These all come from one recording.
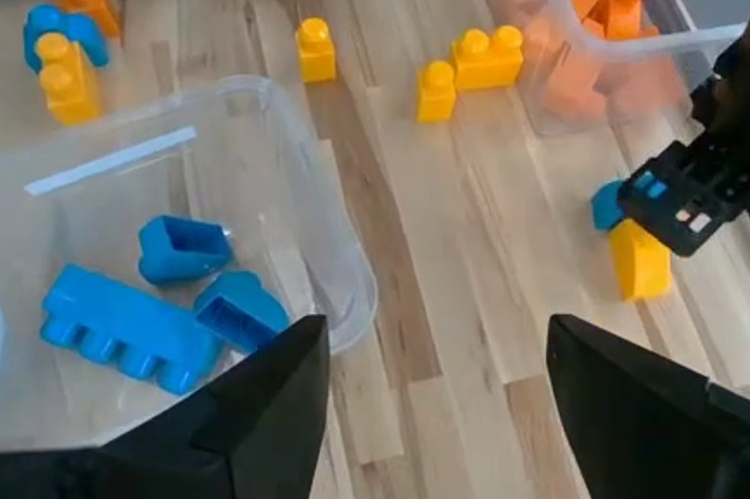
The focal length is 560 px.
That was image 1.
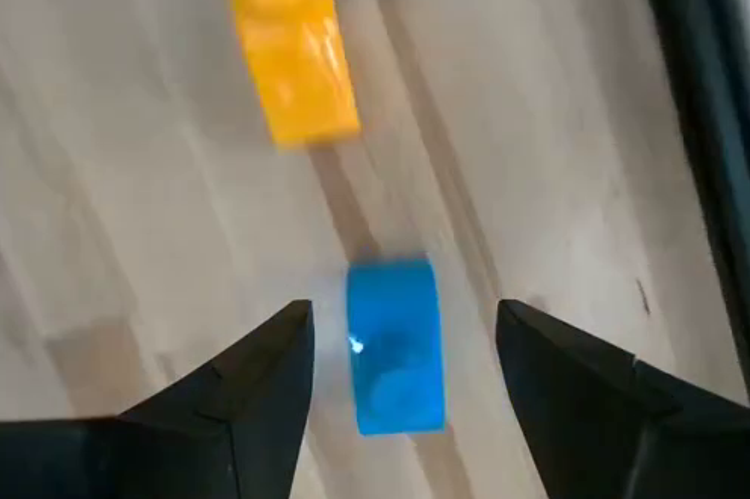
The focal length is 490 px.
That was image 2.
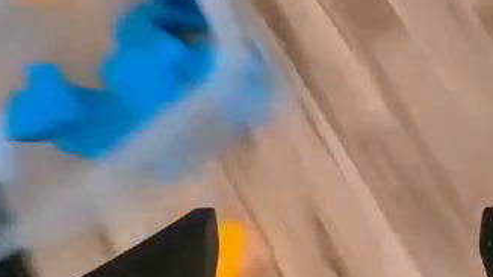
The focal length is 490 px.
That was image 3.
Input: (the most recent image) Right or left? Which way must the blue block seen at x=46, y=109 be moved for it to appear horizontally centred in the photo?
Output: Right
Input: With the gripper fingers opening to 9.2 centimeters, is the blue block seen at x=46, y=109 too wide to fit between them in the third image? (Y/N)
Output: N
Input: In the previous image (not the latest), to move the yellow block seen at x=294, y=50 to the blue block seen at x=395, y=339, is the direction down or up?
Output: Down
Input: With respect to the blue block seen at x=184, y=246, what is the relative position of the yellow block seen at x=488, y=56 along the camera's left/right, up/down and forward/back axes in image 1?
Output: 24.9 centimeters to the right, 17.2 centimeters up and 7.4 centimeters forward
